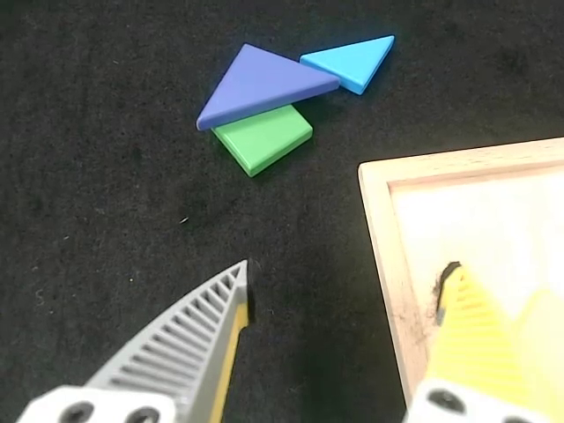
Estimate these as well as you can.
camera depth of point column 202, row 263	166 mm
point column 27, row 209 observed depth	176 mm
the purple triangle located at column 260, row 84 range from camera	174 mm
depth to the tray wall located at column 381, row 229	164 mm
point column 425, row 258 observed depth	163 mm
